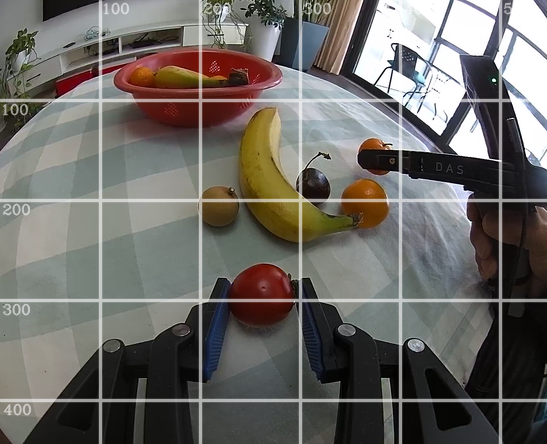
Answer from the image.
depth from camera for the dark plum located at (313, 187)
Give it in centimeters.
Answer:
18.3 cm
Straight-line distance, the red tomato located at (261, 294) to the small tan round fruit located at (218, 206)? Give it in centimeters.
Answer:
6.8 cm
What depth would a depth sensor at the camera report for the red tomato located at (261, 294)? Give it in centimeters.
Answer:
10.8 cm
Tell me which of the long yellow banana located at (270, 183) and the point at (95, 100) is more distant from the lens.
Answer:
the point at (95, 100)
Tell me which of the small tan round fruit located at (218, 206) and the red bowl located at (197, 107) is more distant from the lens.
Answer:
the red bowl
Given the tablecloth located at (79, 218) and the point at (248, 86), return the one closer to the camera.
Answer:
the tablecloth located at (79, 218)
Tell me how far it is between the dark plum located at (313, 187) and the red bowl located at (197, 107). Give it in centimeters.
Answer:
13.2 cm
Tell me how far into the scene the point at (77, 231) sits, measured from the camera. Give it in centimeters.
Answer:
13.3 cm
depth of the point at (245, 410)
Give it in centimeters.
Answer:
9.5 cm
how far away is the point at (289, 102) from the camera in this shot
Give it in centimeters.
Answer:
32.1 cm
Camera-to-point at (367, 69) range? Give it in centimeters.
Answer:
226.6 cm
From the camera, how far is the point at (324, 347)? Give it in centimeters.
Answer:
7.2 cm
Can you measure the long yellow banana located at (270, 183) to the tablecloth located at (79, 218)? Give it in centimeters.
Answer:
15.2 cm
